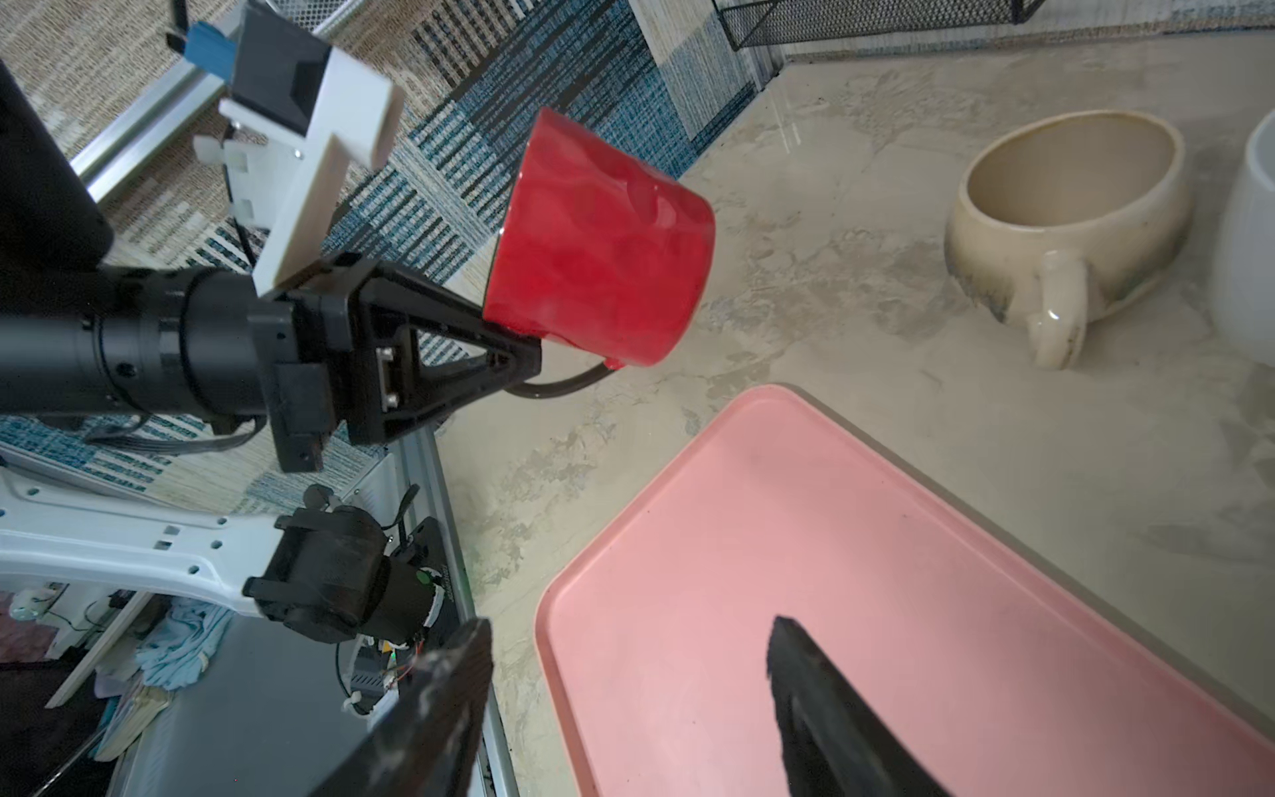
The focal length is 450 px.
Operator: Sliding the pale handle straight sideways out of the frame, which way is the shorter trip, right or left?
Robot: Right.
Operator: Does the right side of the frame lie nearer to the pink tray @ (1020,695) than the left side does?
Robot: Yes.
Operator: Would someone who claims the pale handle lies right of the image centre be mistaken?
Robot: No.
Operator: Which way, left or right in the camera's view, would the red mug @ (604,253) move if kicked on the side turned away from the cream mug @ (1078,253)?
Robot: Right.
